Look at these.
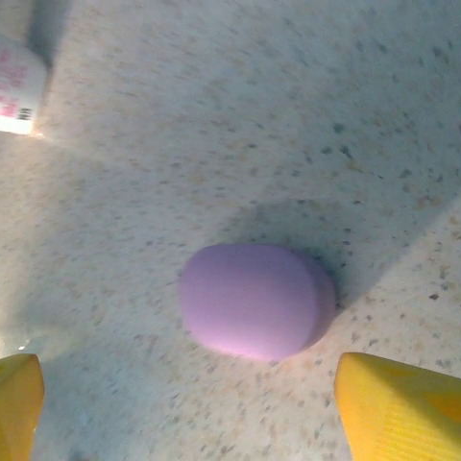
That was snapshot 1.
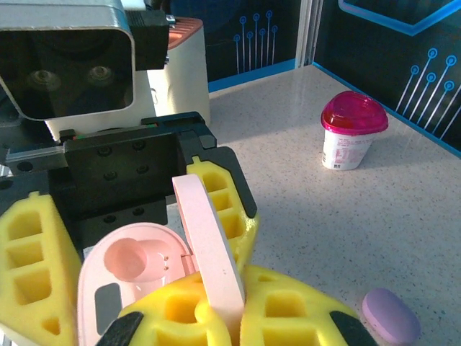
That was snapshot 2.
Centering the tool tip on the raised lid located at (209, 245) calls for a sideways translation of 0.7 cm left.
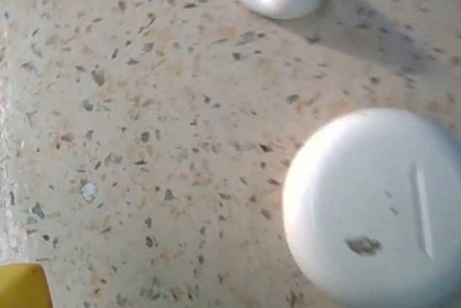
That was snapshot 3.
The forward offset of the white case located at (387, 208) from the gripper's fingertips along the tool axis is 3.4 cm.
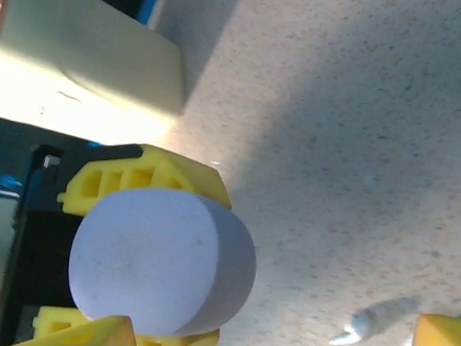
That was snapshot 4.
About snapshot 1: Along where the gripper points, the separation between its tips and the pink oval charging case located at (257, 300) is 3.8 cm.
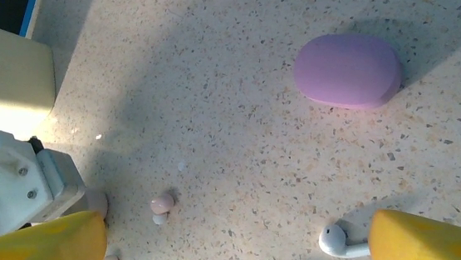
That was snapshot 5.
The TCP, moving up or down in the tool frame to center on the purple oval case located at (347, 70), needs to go 1.1 cm up.
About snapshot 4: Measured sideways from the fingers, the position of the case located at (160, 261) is 3.0 cm left.
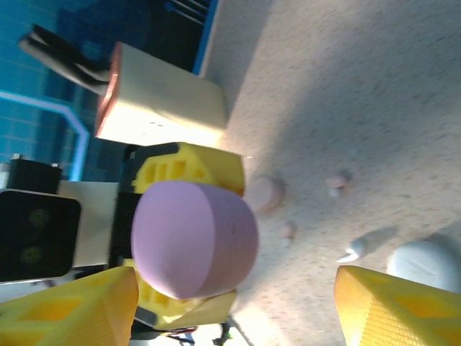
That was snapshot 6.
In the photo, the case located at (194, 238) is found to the left of the gripper.
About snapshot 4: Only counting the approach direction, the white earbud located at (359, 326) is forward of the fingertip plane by 13.8 cm.
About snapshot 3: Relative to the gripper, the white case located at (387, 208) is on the right.
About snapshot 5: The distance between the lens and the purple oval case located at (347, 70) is 17.8 cm.
